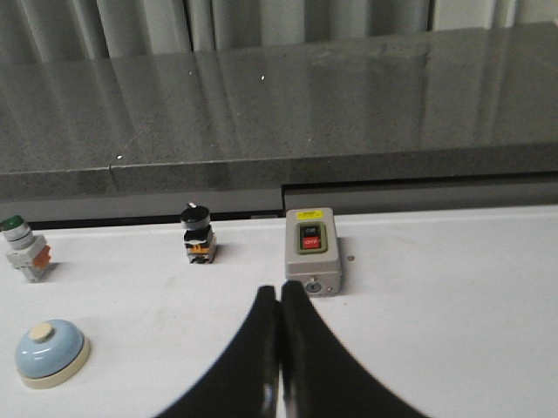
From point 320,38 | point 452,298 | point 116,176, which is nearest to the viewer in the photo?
point 452,298

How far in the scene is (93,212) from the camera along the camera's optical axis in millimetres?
619

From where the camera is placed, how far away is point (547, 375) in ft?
1.198

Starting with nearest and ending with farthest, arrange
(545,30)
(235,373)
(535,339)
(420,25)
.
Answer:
(235,373) < (535,339) < (545,30) < (420,25)

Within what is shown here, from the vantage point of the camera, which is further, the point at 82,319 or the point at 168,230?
the point at 168,230

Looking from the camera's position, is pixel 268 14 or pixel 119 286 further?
pixel 268 14

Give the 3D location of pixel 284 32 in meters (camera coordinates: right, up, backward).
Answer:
(0.022, 0.434, -1.126)

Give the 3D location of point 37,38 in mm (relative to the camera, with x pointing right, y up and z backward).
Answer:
(-624, 418, -1130)

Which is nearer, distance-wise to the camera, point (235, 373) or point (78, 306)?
point (235, 373)

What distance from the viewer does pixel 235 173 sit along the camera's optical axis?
0.558 m

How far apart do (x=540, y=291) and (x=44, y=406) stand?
49.0 centimetres

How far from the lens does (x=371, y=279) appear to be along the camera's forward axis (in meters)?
0.481

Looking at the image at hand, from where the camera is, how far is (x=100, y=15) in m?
1.082

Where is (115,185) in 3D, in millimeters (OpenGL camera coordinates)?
(-215, 17, -577)

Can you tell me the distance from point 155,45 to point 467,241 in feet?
3.032

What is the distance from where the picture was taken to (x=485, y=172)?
1.754 feet

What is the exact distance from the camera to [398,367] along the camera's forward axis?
1.266ft

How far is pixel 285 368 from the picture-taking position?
90 mm

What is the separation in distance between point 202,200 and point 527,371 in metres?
0.417

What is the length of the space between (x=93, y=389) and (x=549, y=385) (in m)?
0.394

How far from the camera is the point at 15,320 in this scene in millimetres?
476

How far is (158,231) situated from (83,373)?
8.85 inches

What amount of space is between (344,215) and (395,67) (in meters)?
0.377
